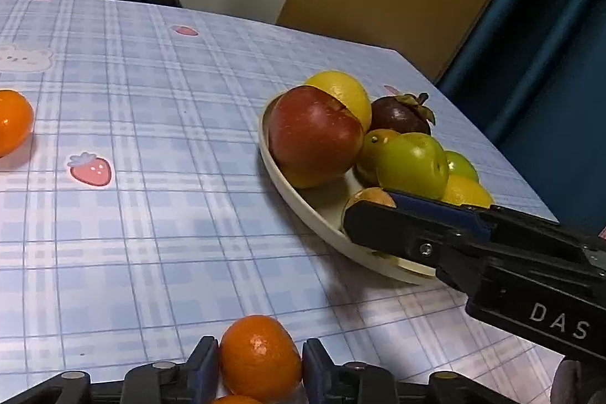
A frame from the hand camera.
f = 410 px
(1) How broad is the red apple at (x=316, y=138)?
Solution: 5.7 centimetres
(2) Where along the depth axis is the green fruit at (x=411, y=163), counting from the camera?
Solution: 22.1 centimetres
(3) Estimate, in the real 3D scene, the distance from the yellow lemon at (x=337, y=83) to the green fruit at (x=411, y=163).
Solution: 9.3 centimetres
